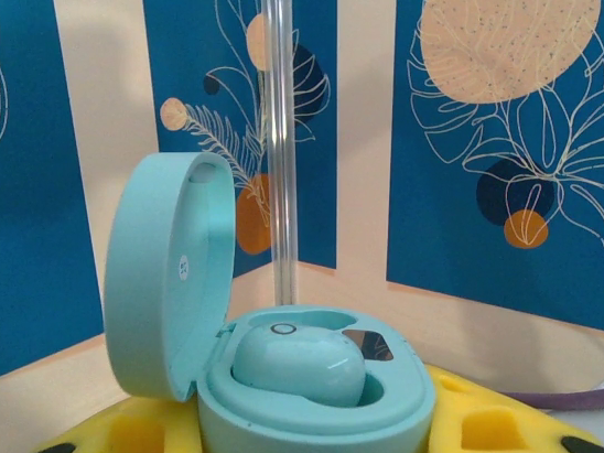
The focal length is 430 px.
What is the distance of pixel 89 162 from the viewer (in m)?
0.589

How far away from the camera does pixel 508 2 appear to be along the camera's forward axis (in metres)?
0.603

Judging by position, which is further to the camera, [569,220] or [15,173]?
[569,220]

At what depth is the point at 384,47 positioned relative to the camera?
725 millimetres

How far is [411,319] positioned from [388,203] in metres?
0.219

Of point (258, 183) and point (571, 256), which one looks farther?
point (258, 183)

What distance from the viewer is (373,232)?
809mm

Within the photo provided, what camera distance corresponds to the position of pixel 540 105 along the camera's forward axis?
23.74 inches

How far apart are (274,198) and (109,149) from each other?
36.3cm

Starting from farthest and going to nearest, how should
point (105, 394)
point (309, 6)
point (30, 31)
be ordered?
point (309, 6) → point (105, 394) → point (30, 31)

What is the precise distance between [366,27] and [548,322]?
0.562m

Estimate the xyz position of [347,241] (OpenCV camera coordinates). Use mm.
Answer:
(90, 30, 847)

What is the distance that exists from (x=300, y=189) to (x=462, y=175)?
1.081 ft

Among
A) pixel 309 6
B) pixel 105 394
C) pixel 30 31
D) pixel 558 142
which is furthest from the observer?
pixel 309 6

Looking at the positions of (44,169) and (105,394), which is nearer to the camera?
(44,169)

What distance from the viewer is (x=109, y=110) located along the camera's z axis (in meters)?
0.603

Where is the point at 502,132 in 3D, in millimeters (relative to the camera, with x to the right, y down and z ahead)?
(299, -140, 640)

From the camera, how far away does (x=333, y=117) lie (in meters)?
0.810

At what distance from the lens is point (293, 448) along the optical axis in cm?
6.0

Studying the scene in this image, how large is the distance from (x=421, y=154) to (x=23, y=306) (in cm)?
61.9

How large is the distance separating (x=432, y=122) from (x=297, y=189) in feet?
1.017

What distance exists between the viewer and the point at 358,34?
747mm

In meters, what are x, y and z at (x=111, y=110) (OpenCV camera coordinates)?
(-0.264, -0.161, 0.606)
